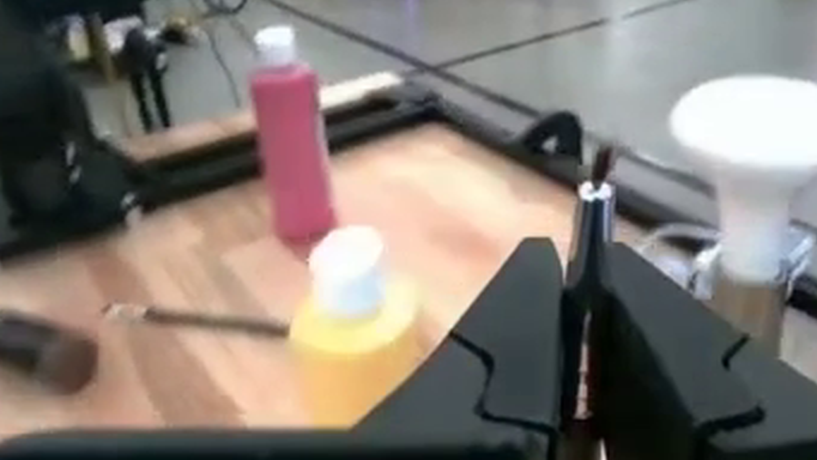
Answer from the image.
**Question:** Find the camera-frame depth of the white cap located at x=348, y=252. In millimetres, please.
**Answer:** 294

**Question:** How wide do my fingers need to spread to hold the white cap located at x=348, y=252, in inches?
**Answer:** 1.0

